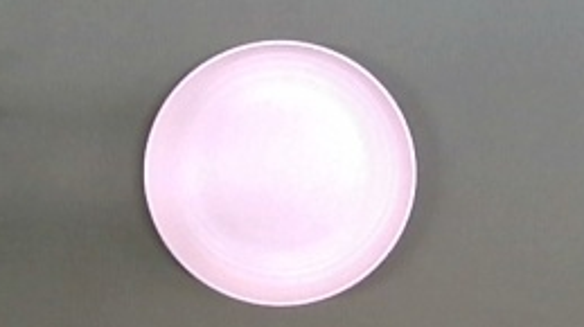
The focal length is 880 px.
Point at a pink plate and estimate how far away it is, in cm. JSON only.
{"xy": [280, 174], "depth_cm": 65.2}
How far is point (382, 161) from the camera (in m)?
0.650
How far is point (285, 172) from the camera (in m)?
0.652
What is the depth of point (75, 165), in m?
0.652
